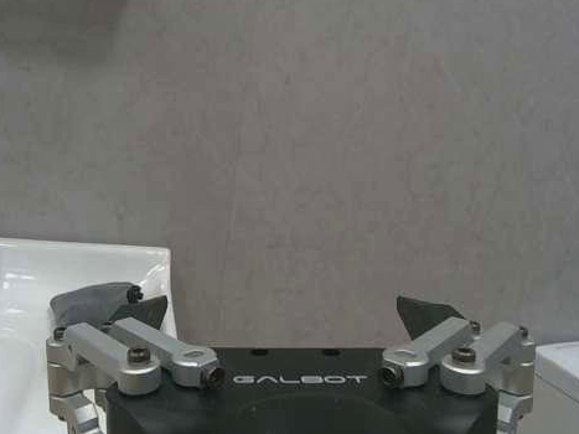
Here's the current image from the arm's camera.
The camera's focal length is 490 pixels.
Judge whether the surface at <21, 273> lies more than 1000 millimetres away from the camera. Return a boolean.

False

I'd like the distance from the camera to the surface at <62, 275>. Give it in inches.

I'd say 24.4 inches.

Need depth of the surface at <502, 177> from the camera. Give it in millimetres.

Depth: 831 millimetres.

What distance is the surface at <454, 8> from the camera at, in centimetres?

Roughly 73.4 centimetres from the viewpoint.

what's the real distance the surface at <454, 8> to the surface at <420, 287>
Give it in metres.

0.451 metres or so.

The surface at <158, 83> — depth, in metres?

0.638 metres or so.

